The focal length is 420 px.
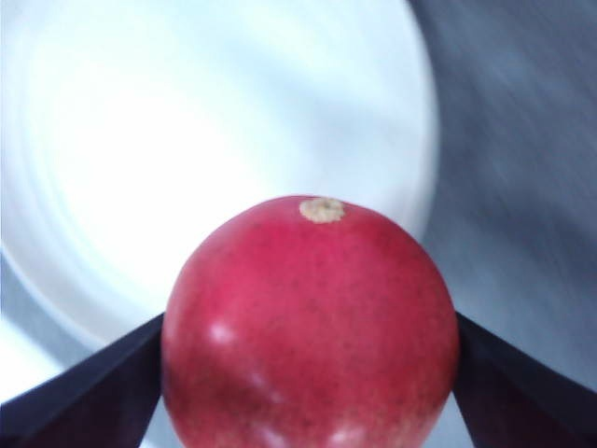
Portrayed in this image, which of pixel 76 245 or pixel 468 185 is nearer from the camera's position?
pixel 468 185

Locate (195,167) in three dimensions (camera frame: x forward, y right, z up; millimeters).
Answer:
(189, -50, 25)

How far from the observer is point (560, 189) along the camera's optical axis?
0.16 metres

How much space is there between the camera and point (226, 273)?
89 millimetres

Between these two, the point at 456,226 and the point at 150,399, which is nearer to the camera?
the point at 150,399

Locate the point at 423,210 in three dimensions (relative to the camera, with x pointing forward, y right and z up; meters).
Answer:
(0.176, 0.049, 0.005)

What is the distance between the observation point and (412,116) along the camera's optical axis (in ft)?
0.50

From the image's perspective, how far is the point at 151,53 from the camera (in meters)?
0.18

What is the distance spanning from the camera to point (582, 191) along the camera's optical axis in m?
0.16

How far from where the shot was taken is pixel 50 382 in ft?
0.28

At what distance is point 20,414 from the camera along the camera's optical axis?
0.07 m

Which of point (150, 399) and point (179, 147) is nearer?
point (150, 399)

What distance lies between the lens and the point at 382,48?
0.505 feet

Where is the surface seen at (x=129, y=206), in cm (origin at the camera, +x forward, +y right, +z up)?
(19.9, -8.3, 0.8)

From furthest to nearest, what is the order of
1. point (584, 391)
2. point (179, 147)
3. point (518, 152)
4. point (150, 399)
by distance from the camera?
1. point (179, 147)
2. point (518, 152)
3. point (150, 399)
4. point (584, 391)

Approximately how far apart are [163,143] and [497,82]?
141 mm

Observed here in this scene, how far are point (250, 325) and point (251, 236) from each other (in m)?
0.02

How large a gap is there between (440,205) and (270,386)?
0.12 meters

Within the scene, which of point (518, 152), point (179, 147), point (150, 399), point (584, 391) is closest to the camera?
point (584, 391)

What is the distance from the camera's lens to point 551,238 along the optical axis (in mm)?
168

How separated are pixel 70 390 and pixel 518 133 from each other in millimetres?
165

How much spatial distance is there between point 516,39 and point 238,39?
0.354ft

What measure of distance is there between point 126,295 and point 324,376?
156 mm
